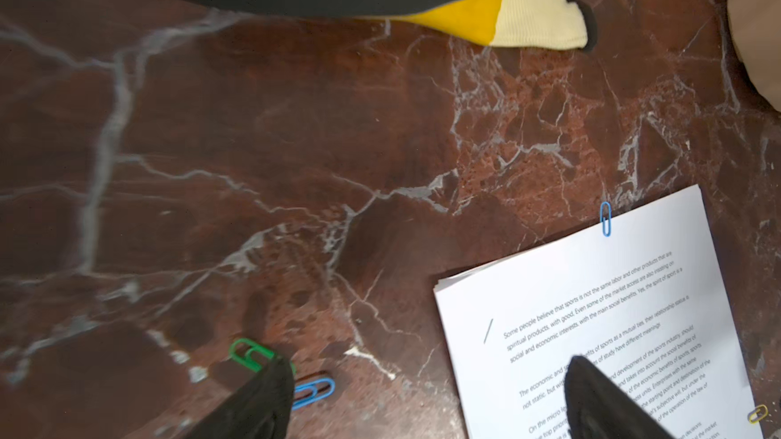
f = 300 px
(1) Rotate the picture so its right edge becomes the top. Is the yellow paperclip located at [756, 416] now above or below the blue paperclip located at [604, 224]?
Solution: Above
(2) Looking from the camera, where would a wedge on the yellow paperclip located at [756, 416] stop it from drifting sideways into the blue paperclip located at [604, 224], right or left?
Solution: Left
